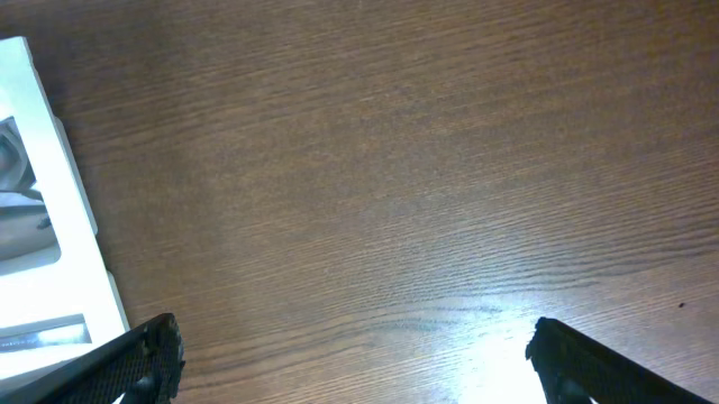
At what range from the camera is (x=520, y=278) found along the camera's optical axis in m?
0.262

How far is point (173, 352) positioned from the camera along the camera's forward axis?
9.1 centimetres

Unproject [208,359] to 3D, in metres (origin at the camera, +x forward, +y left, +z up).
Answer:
(0.260, 0.106, -0.114)

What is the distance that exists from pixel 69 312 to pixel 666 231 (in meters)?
0.421

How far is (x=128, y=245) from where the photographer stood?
25.3 cm

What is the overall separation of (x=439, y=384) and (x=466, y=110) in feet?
0.652

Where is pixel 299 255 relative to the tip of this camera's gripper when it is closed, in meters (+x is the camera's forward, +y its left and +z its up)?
(0.162, 0.040, -0.004)

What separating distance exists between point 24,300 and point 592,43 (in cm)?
42.4

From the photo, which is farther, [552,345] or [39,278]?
[39,278]

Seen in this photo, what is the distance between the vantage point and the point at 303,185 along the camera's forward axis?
25.3 cm

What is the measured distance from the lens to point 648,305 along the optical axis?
0.266 m

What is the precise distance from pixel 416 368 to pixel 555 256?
0.130 metres

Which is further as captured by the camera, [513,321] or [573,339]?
[513,321]

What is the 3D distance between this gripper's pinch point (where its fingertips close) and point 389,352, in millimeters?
186

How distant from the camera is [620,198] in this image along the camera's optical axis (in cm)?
26.0

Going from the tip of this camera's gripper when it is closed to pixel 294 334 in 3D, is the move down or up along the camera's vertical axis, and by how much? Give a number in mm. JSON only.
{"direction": "down", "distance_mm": 62}

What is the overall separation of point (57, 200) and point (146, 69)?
0.101 metres

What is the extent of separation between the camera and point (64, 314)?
24.0 centimetres

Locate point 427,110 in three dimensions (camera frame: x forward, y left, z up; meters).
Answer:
(0.252, -0.049, 0.062)

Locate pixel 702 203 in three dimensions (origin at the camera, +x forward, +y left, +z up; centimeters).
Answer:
(26.2, -25.1, -0.2)

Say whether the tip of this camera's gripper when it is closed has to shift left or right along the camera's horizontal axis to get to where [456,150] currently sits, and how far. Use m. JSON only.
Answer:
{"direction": "right", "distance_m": 0.070}

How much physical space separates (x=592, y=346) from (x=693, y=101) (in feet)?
0.923

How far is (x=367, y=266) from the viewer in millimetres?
258

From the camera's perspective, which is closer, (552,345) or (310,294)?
(552,345)

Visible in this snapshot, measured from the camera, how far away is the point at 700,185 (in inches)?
10.26
